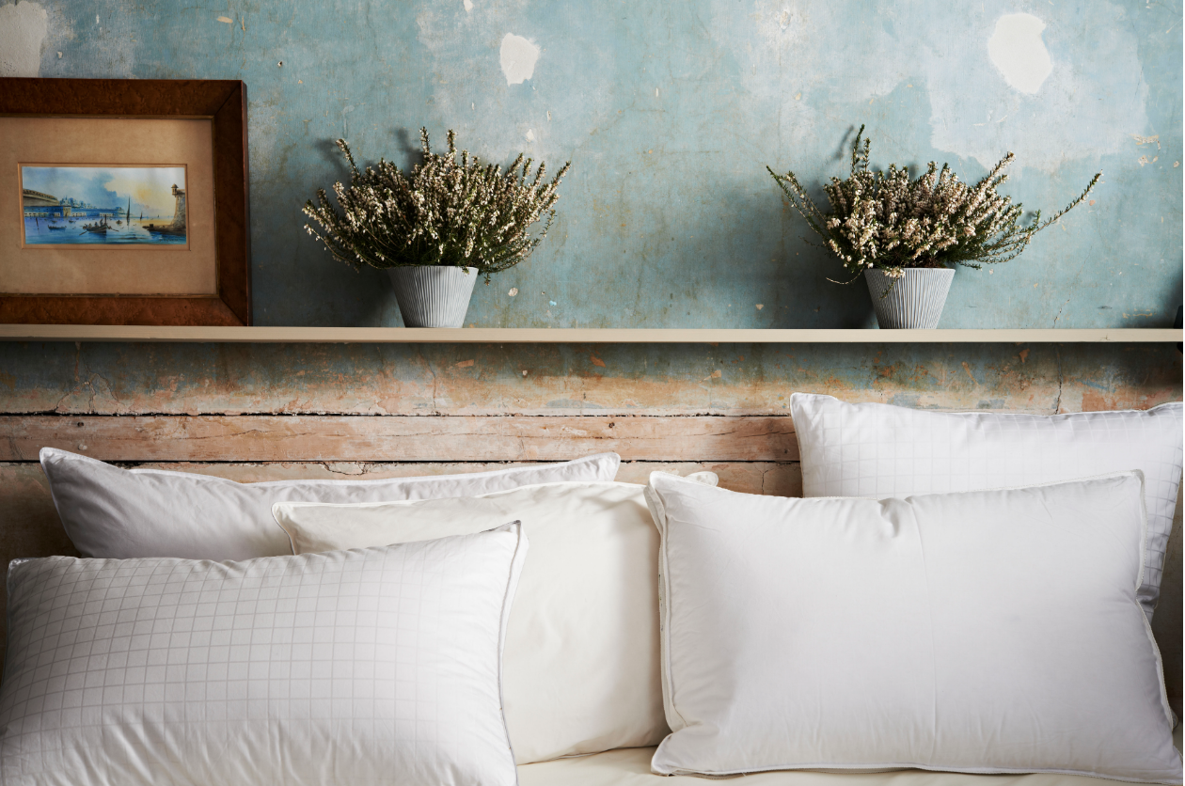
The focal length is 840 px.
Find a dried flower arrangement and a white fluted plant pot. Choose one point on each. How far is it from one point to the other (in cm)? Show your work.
Dried flower arrangement: pixel (917, 216), depth: about 109.5 cm
White fluted plant pot: pixel (909, 296), depth: about 109.3 cm
Offset in the image plane: about 10.5 cm
Depth offset = 109.5 - 109.3 = 0.2 cm
Total distance = sqrt(offset in the image plane^2 + depth offset^2) = sqrt(10.5^2 + 0.2^2) = 10.5 cm
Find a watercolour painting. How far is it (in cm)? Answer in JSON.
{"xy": [103, 205], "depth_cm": 112.1}
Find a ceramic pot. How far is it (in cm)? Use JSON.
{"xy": [433, 294], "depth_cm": 106.4}
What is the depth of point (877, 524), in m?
0.911
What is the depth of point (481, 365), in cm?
117.2
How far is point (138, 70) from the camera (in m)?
1.129
